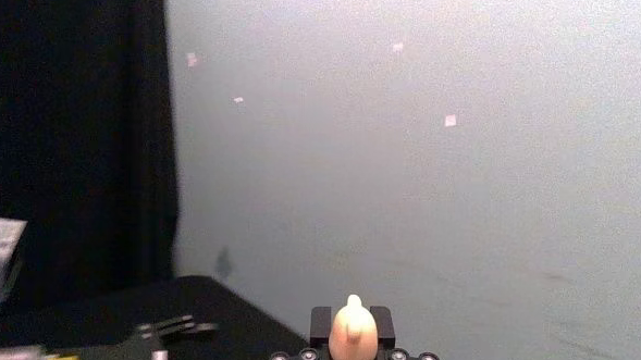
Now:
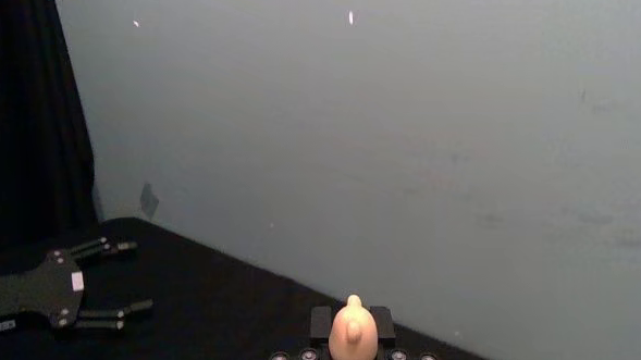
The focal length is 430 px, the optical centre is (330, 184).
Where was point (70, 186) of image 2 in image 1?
[155, 238]
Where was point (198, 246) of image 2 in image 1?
[266, 318]
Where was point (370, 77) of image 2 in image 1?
[463, 182]
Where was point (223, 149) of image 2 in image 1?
[303, 227]
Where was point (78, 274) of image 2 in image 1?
[161, 353]
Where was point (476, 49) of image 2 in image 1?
[582, 170]
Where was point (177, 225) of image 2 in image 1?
[248, 292]
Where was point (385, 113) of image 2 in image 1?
[476, 220]
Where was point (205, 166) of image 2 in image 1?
[283, 241]
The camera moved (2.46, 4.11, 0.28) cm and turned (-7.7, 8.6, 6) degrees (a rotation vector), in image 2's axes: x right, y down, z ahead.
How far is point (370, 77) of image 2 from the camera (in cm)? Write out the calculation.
Same point in image 1: (463, 182)
Lens distortion: small
Corrected for the turn = (463, 182) rotated by (7.7, -8.6, -6) degrees = (392, 115)
Parallax in y = 115 - 77 = 38 px
Pixels from centre = 115 - 184 = -69 px
Depth = (focal length * move down - pixels from centre * move ahead) / parallax = (430 * 4.11 - (-69) * 0.28) / 38 = (1767.3 - (-19.32)) / 38 = 1786.62 / 38 = 47.0 cm
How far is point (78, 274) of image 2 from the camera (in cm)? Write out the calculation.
Same point in image 1: (161, 353)
Lens distortion: small
Corrected for the turn = (161, 353) rotated by (7.7, -8.6, -6) degrees = (108, 319)
Parallax in y = 319 - 274 = 45 px
Pixels from centre = 319 - 184 = 135 px
Depth = (focal length * move down - pixels from centre * move ahead) / parallax = (430 * 4.11 - 135 * 0.28) / 45 = (1767.3 - 37.8) / 45 = 1729.5 / 45 = 38.4 cm
